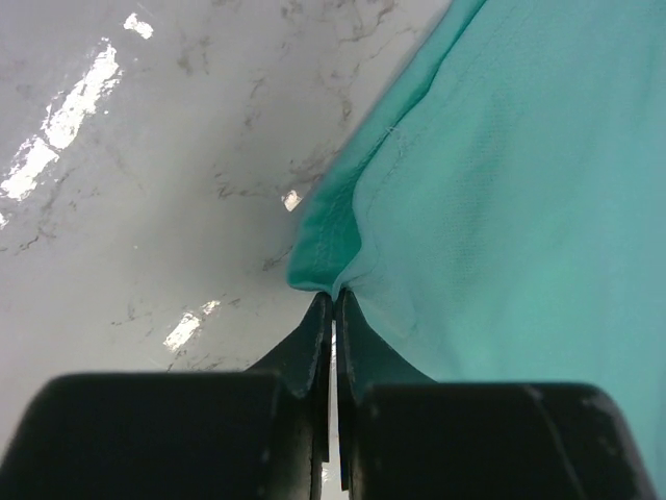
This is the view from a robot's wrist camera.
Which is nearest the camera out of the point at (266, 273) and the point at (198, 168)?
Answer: the point at (198, 168)
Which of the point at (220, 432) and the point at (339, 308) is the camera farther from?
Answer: the point at (339, 308)
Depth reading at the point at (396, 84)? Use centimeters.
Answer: about 13.9 cm
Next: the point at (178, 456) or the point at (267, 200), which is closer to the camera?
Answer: the point at (178, 456)
